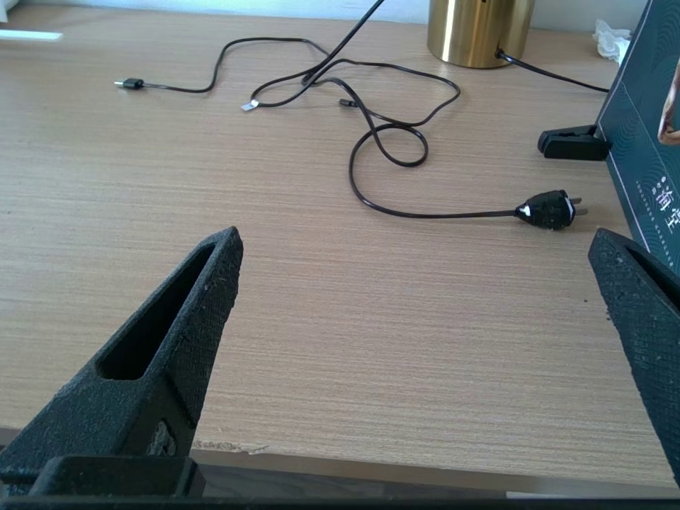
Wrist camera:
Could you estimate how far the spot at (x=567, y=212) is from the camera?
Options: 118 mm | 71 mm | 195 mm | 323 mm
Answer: 323 mm
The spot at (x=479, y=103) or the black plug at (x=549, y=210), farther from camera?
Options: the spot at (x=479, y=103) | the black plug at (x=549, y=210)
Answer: the spot at (x=479, y=103)
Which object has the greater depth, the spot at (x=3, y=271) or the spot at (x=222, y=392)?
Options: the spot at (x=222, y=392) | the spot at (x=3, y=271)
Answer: the spot at (x=3, y=271)
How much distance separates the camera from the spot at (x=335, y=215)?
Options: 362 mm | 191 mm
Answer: 362 mm
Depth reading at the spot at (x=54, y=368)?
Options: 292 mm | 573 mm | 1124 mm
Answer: 292 mm
